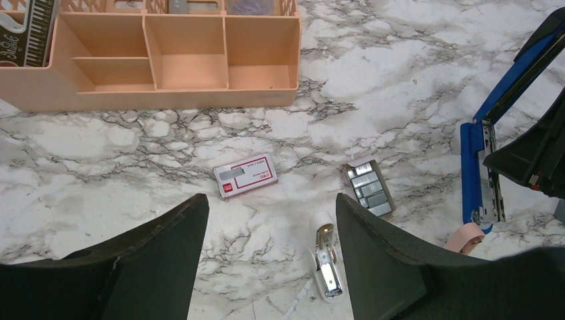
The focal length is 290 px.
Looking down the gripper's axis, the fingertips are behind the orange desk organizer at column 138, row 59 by 206 mm.
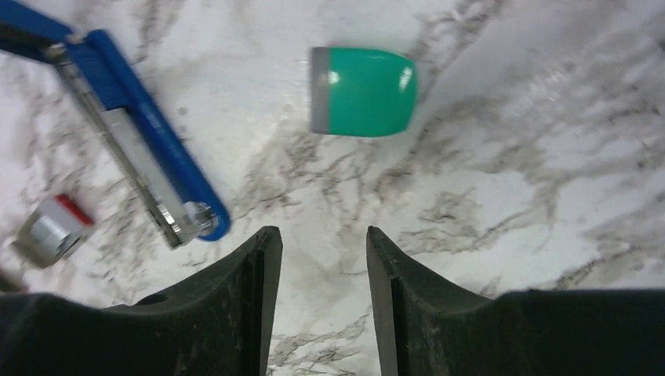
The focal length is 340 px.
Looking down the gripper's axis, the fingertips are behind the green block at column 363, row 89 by 61 mm.
